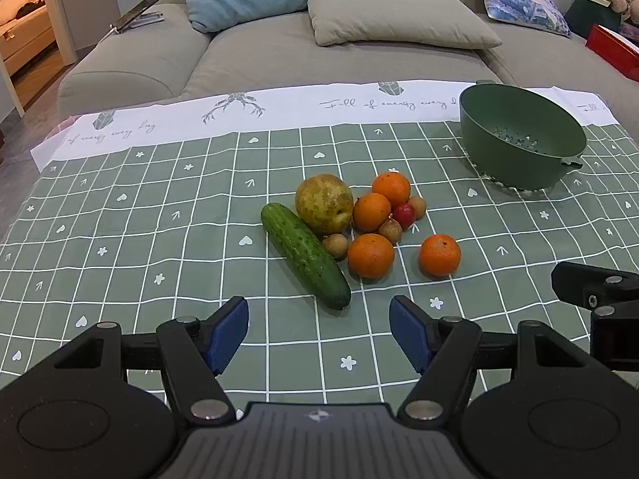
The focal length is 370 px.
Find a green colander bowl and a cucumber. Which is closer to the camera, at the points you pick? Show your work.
Green colander bowl: at (505, 120), depth ≈ 52.2 cm
Cucumber: at (290, 235), depth ≈ 36.3 cm
Comparison: 36.3 < 52.2
Closer to the camera: cucumber
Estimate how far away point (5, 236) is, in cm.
41.6
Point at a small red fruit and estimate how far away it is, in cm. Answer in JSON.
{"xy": [404, 213], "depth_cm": 39.5}
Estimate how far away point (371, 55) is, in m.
0.74
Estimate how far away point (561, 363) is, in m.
0.07
